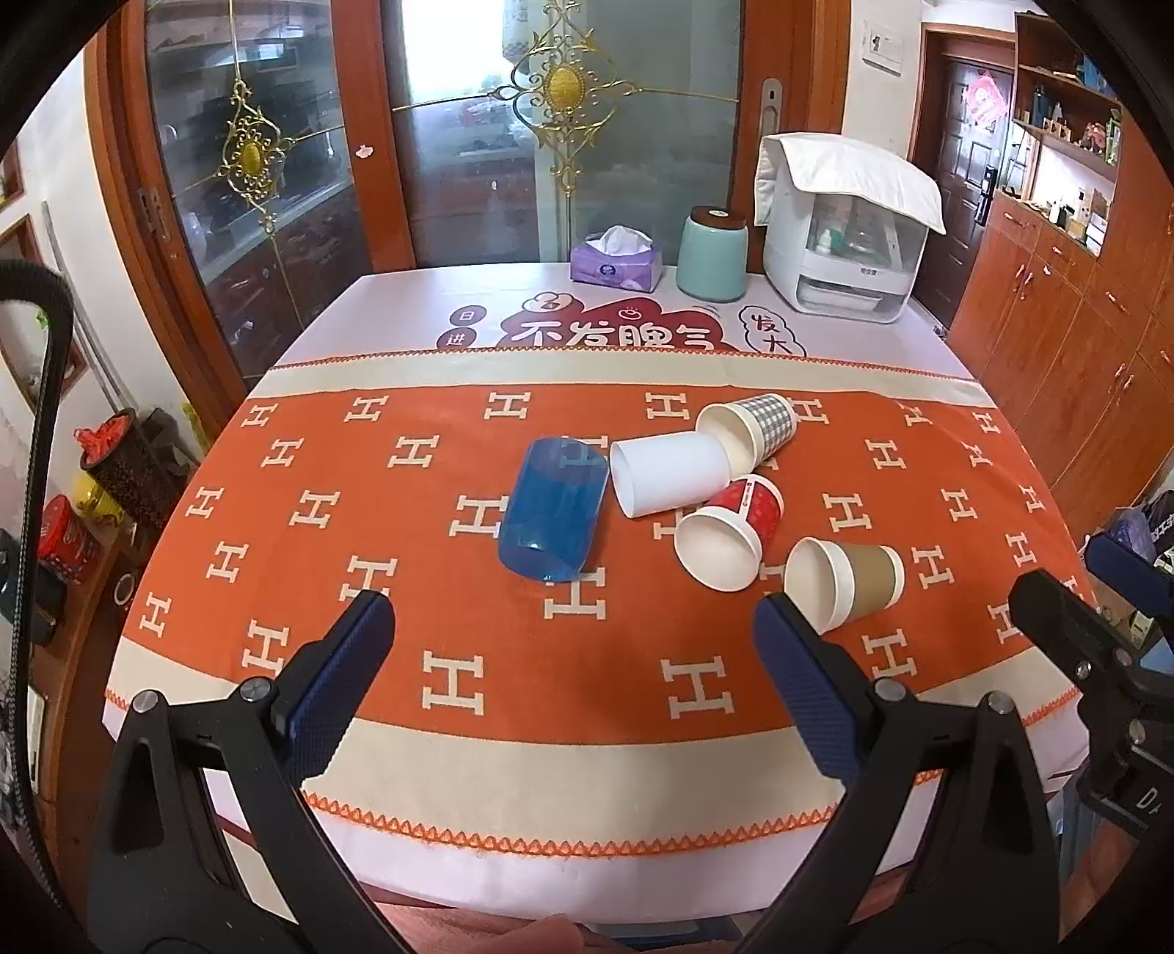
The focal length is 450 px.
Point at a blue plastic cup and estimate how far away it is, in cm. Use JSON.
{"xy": [555, 511], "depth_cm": 33.9}
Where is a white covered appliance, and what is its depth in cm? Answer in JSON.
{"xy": [844, 235], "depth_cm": 56.1}
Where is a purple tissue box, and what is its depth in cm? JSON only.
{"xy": [617, 261], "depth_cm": 67.4}
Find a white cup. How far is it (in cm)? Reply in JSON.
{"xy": [672, 474], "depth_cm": 36.6}
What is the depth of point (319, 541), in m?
0.378
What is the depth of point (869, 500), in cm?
39.8
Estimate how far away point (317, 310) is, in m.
0.938
